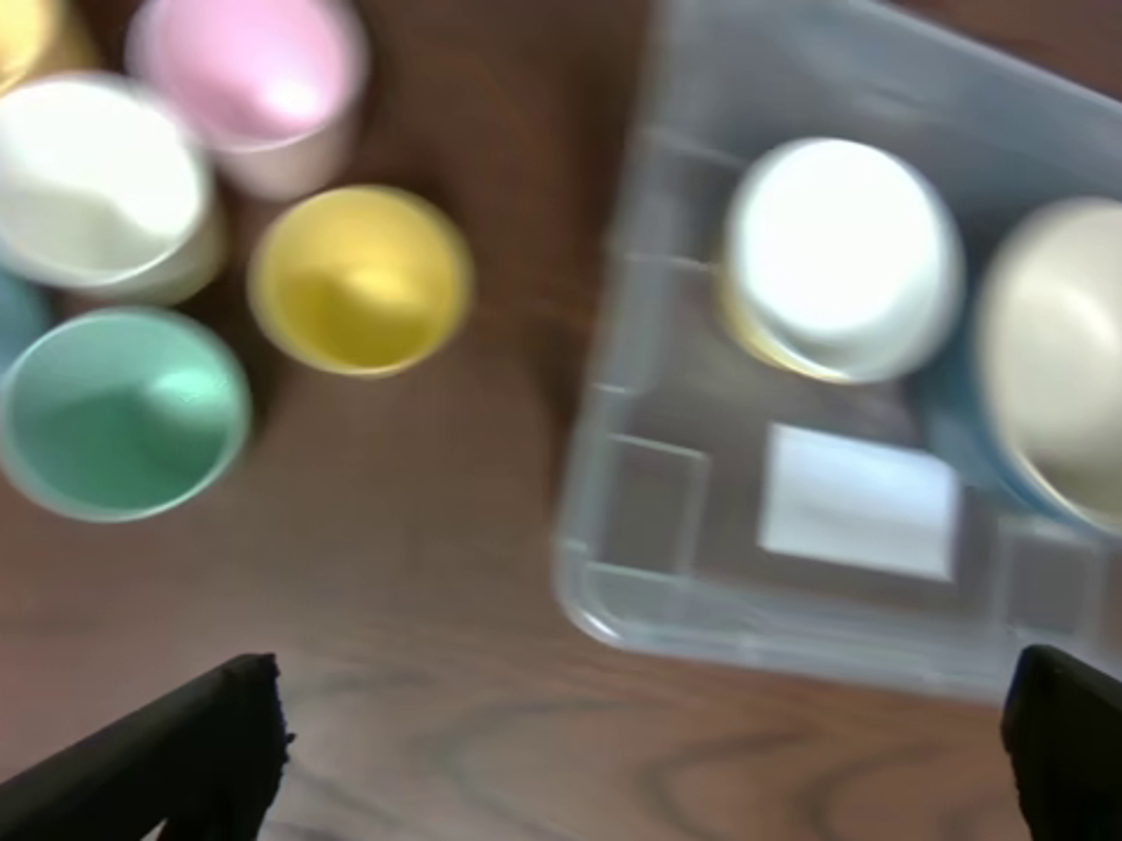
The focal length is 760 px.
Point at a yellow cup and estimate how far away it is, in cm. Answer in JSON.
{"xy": [361, 267], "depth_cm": 36.3}
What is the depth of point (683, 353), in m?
0.422
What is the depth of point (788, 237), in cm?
41.5
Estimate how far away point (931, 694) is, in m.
0.446
